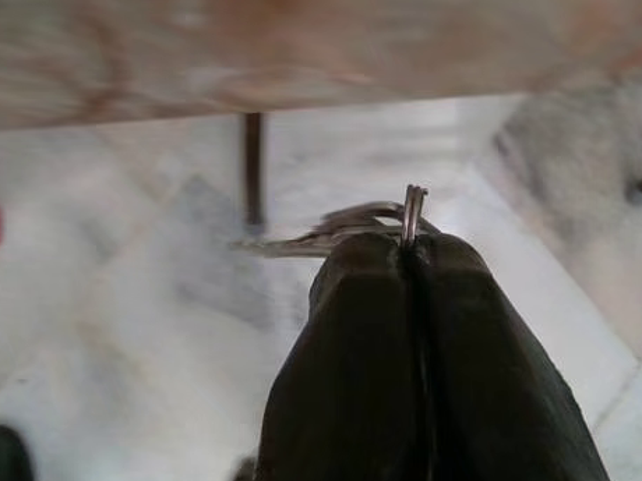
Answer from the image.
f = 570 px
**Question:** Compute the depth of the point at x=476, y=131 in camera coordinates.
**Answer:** 69.4 cm

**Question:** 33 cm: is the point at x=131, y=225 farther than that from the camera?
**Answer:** yes

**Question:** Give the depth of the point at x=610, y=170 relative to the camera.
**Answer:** 69.4 cm

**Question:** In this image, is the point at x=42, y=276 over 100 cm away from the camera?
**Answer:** no

